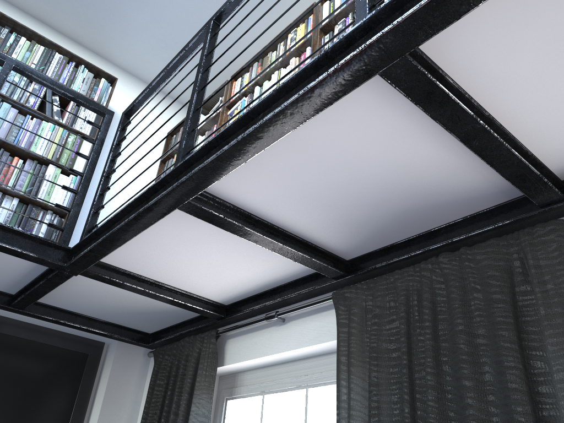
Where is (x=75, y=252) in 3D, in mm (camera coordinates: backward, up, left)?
(-2233, -277, 946)

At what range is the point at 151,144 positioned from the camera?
3.93 meters

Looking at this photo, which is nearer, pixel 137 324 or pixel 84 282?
pixel 84 282

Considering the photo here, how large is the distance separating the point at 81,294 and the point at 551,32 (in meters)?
2.53

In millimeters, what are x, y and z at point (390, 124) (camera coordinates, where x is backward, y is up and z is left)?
(-1347, 187, -300)

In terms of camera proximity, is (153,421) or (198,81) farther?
(153,421)

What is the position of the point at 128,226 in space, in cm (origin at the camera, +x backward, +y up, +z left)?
(-181, -13, 57)

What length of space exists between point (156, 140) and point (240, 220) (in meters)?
2.40

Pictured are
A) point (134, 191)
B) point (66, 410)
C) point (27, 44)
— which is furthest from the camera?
point (134, 191)

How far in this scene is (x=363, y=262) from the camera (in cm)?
205

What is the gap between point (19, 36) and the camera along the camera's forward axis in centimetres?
322

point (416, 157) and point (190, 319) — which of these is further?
point (190, 319)

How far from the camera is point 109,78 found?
11.7 ft

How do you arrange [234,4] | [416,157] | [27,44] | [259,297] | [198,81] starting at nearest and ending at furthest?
[416,157] < [198,81] < [234,4] < [259,297] < [27,44]

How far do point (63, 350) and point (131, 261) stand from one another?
1.21 m

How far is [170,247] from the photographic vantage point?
2.11 metres

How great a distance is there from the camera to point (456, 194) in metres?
1.61

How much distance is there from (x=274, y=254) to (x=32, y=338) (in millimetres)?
1805

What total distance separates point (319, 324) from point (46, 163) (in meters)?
1.99

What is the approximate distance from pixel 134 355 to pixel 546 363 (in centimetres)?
259

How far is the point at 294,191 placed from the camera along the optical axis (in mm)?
1667

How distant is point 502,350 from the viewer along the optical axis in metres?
1.39

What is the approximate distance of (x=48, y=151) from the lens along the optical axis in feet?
9.95
